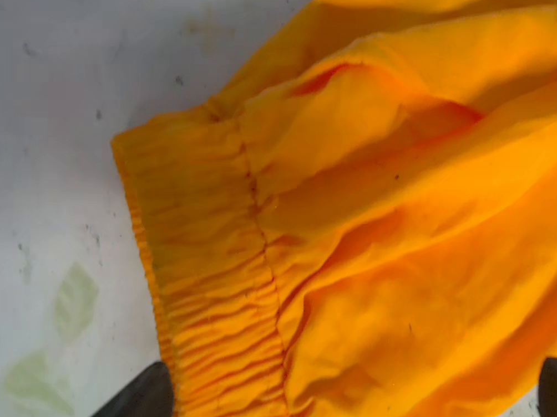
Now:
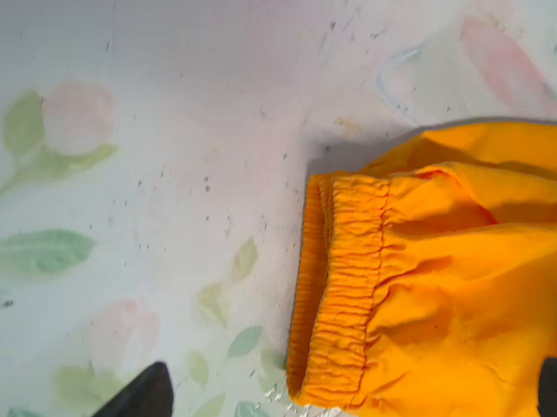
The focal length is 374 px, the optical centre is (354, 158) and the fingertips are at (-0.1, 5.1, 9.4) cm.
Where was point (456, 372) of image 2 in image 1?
[447, 373]
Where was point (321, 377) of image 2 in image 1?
out of view
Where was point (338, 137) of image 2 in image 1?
[193, 56]
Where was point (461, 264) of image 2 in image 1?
[425, 212]
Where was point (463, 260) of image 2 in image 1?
[427, 205]
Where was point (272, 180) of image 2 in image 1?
[86, 162]
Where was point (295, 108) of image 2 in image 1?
[93, 27]
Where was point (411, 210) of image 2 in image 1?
[311, 155]
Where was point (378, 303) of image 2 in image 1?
[293, 336]
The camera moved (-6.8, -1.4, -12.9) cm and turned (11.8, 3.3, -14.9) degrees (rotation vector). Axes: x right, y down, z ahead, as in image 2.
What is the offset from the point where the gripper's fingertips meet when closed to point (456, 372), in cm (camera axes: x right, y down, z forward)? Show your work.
In image 1: (447, 373)
Lens distortion: small
Corrected for the turn = (447, 373) rotated by (-11.8, -3.3, 14.9) degrees = (360, 505)
Parallax in y = 505 - 372 = 133 px
Pixels from centre = 505 - 158 = 347 px
Depth = (focal length · move down - pixels from centre · move ahead) / parallax = (374 · (-1.4) - 347 · (-12.9)) / 133 = (-523.6 - (-4476.3)) / 133 = 3952.7 / 133 = 29.7 cm
Right of the camera ≈ 8.1 cm
Down from the camera ≈ 15.8 cm
Offset = (right, down, depth) - fingertips = (8.1, 15.8, 29.7) - (-0.1, 5.1, 9.4) = (8.2, 10.7, 20.3) cm
Between the fingers? no
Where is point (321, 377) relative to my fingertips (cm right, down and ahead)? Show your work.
In image 1: out of view, so can't triangulate
Estimated depth ≈ 25.2 cm
Right of the camera ≈ -2.2 cm
Down from the camera ≈ 13.8 cm
Offset = (right, down, depth) - fingertips = (-2.2, 13.8, 25.2) - (-0.1, 5.1, 9.4) = (-2.1, 8.7, 15.8) cm
Between the fingers? no
